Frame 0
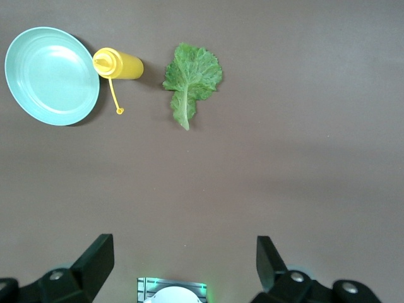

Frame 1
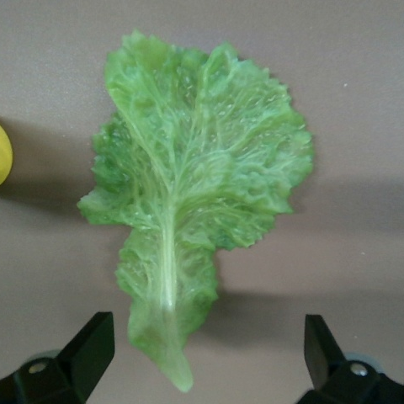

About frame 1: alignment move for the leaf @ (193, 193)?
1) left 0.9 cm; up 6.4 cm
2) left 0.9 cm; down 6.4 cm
1
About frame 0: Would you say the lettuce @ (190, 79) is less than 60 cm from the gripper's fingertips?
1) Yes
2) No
1
